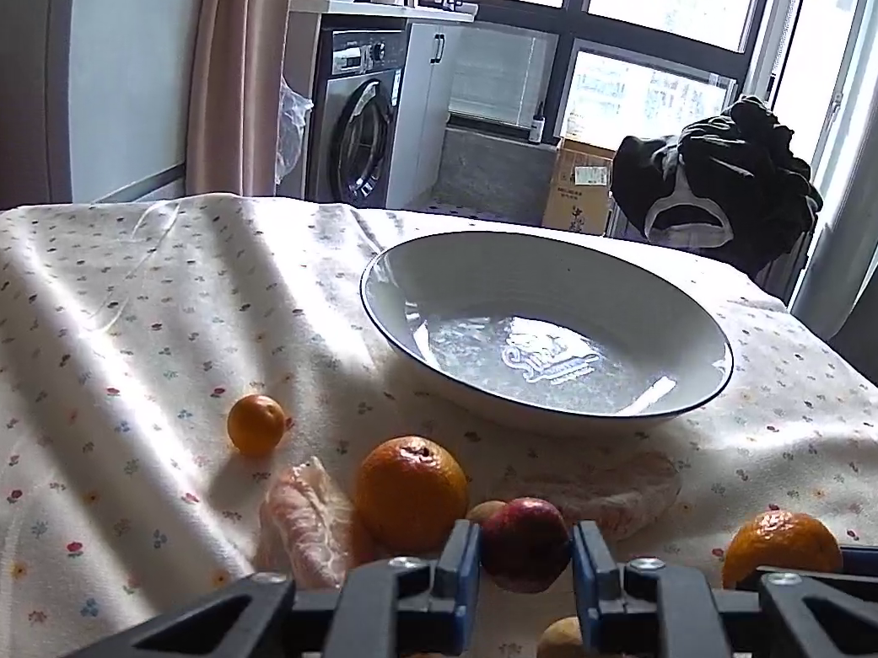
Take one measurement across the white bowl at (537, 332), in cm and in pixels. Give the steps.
True size ~ 19.3 cm
Edges: (361, 294), (730, 375)
Size in pixels = sqrt((730 - 361)**2 + (375 - 294)**2) = 378 px
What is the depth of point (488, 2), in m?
2.438
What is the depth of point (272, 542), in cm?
19.6
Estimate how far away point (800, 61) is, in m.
1.777
